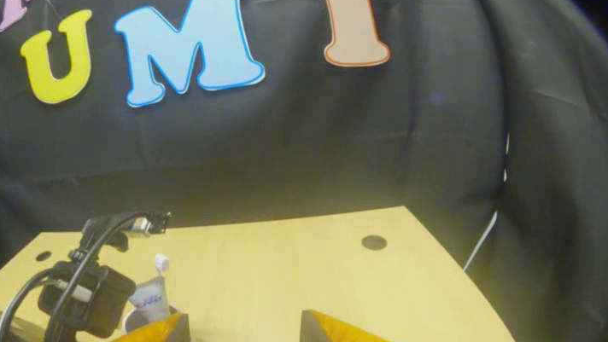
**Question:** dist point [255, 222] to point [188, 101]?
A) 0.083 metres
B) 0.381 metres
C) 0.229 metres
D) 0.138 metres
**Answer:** B)

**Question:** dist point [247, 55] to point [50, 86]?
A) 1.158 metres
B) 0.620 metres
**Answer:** B)

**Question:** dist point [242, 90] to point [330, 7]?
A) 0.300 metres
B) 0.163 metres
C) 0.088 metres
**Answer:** A)

